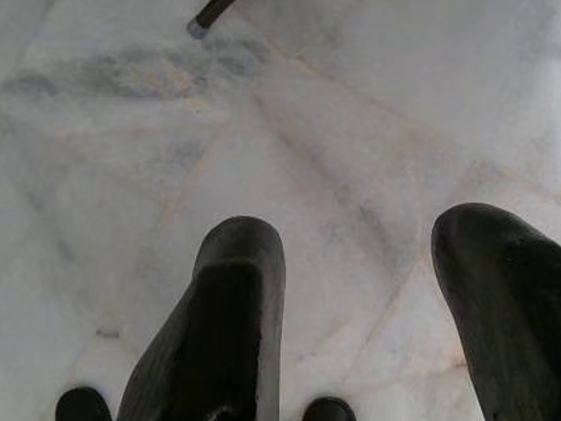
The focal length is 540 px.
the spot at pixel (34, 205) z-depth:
732 mm
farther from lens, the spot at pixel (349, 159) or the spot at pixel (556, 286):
the spot at pixel (349, 159)
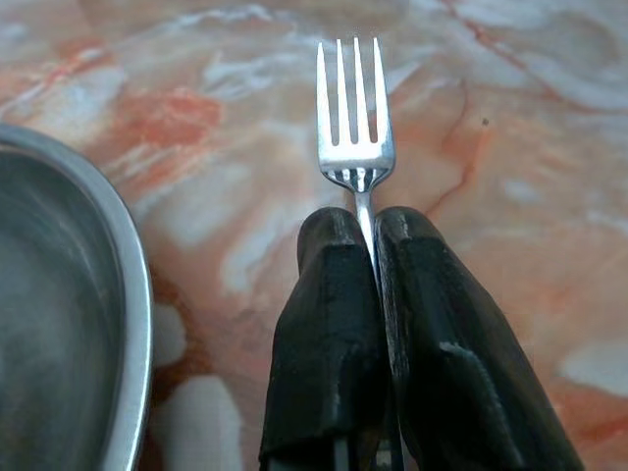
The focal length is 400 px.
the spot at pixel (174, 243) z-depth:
135 mm
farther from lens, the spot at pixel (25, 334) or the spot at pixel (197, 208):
the spot at pixel (197, 208)
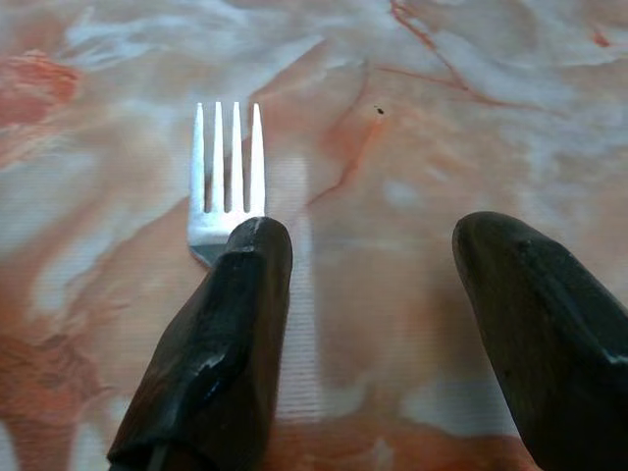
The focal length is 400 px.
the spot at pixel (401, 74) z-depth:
173 mm
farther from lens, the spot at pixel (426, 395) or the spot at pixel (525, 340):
the spot at pixel (426, 395)
